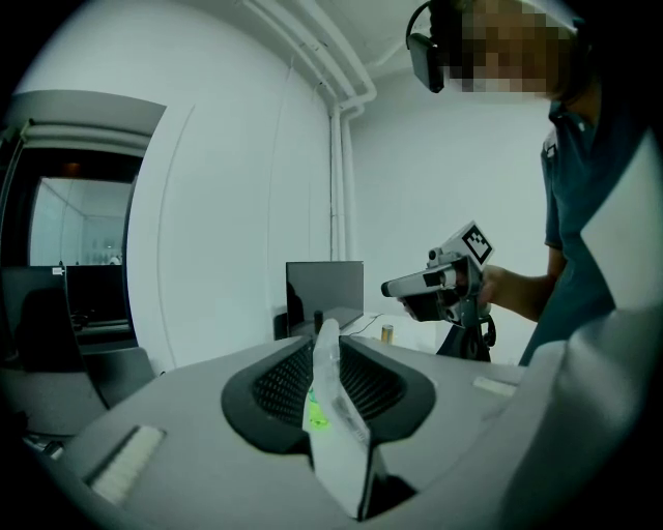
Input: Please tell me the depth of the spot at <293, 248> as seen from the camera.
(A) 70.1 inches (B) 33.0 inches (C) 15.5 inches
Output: B
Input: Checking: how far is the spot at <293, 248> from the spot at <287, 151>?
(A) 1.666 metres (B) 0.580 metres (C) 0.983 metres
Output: B
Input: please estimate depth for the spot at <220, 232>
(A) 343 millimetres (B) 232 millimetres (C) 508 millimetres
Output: C
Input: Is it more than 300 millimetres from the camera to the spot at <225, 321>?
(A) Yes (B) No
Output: A
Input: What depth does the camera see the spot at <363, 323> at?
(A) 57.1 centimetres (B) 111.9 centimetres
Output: B
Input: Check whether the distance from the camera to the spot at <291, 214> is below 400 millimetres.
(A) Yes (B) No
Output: B
